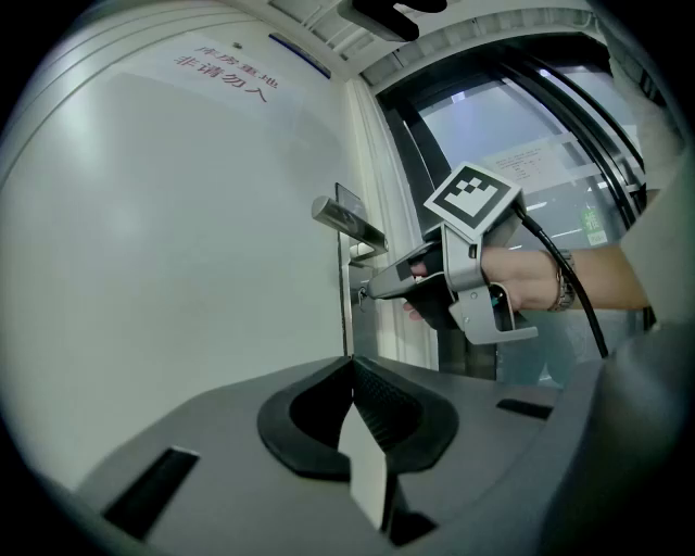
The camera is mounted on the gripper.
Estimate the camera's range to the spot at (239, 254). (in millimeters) Roughly 135mm.
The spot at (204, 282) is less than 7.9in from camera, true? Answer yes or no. Yes.
